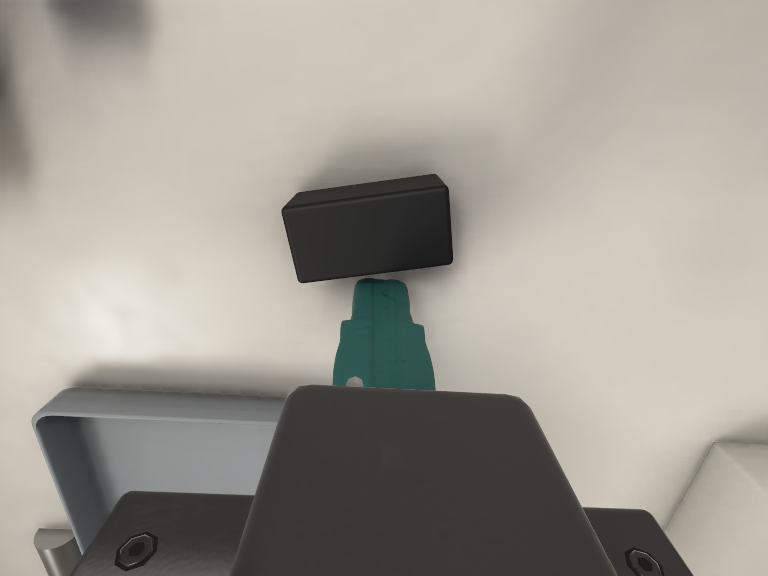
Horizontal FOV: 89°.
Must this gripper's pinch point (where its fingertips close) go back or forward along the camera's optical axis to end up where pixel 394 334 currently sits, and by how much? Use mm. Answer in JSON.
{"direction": "back", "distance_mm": 45}

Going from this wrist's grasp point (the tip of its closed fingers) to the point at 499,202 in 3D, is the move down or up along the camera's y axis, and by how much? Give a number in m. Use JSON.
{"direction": "up", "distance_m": 0.040}

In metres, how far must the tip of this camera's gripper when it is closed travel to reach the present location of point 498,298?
0.059

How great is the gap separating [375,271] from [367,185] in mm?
36

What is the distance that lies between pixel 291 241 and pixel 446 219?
2.23 inches

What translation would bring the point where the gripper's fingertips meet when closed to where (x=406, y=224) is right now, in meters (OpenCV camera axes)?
(0.010, -0.026, -0.028)

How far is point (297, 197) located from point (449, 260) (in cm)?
6.3

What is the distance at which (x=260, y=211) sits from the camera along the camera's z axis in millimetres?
169

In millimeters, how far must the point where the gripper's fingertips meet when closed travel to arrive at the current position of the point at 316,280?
31

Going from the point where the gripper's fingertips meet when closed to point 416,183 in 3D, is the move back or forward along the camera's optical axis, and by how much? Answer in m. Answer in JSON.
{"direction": "back", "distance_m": 0.022}

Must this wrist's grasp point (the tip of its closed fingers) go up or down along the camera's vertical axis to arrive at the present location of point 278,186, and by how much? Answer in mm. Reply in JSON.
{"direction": "up", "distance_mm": 46}

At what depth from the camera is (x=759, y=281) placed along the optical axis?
18.5 cm

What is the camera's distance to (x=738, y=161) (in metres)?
0.163

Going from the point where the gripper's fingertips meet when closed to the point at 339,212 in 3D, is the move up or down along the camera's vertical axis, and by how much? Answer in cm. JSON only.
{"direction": "up", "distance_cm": 3.0}

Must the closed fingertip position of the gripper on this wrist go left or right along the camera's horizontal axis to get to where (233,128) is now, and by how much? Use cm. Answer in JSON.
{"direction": "left", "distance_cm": 5.8}

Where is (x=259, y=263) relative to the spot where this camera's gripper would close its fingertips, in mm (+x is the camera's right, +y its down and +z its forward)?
(-55, -15, 10)

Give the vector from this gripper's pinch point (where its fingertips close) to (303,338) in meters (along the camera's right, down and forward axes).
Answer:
(-0.038, 0.021, 0.026)

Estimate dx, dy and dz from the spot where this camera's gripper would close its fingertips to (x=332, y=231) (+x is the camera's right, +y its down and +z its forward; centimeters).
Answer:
(-1.7, -2.4, -2.7)

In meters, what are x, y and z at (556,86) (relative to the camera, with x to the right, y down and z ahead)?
(0.066, -0.077, 0.150)

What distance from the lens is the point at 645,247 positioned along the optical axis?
0.583ft
